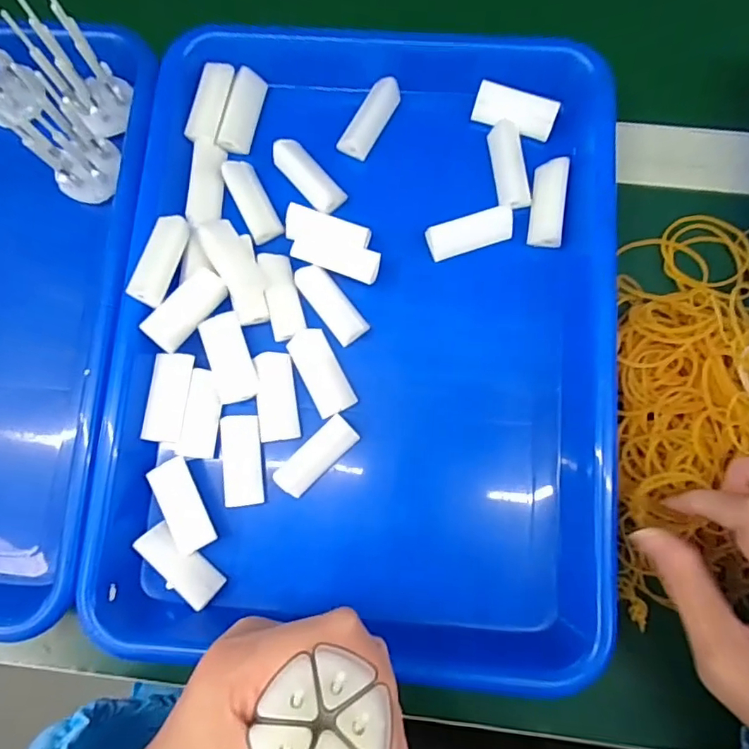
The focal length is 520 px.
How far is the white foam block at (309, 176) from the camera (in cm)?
29.1
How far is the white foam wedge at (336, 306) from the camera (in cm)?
28.2
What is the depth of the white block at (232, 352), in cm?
27.4
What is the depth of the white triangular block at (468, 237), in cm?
28.6
